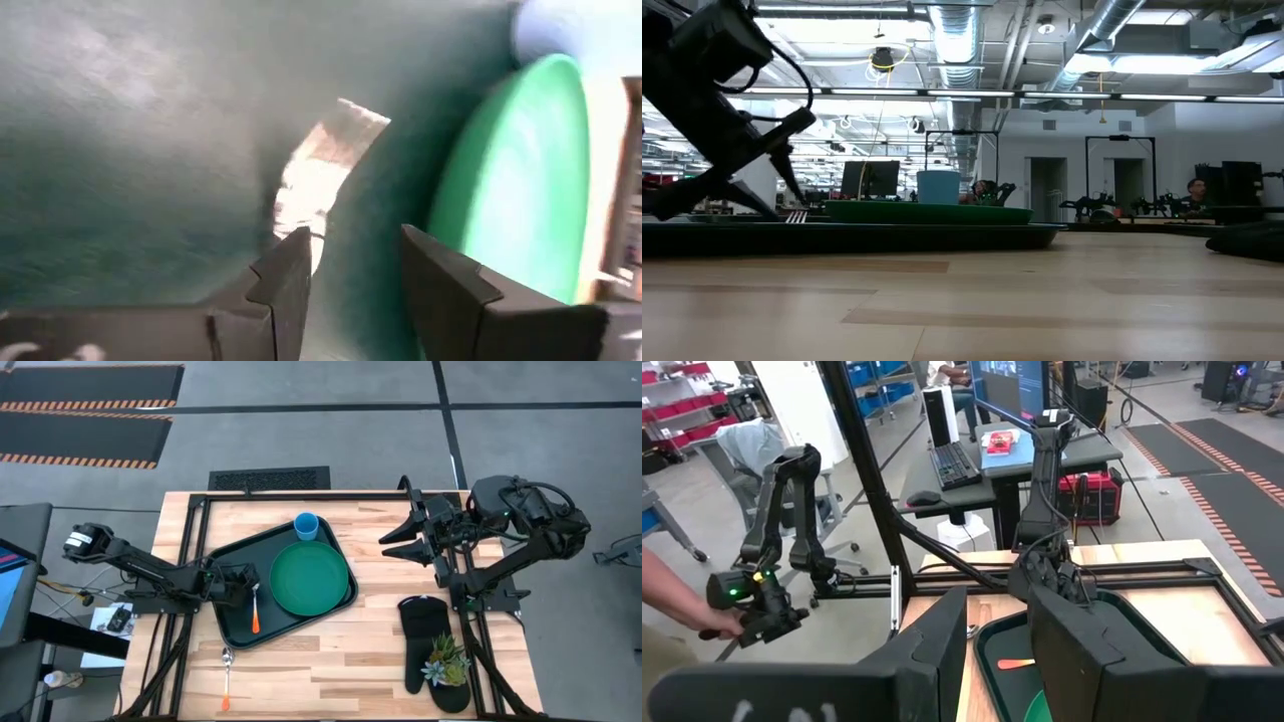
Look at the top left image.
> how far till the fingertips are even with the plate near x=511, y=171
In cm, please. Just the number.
13.1
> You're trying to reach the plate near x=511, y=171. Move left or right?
right
